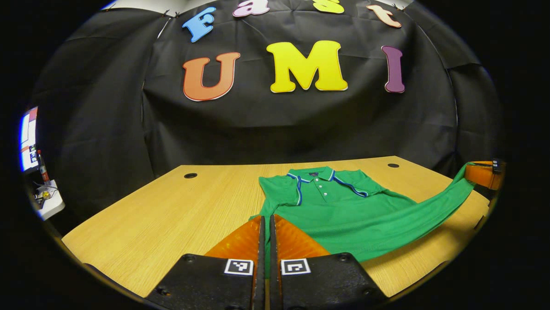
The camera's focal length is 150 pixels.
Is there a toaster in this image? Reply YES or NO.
NO
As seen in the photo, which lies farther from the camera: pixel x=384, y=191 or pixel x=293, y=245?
Pixel x=384, y=191
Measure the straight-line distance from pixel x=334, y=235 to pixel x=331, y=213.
Approximately 2.8 inches
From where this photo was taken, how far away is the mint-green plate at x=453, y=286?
No mint-green plate in this image
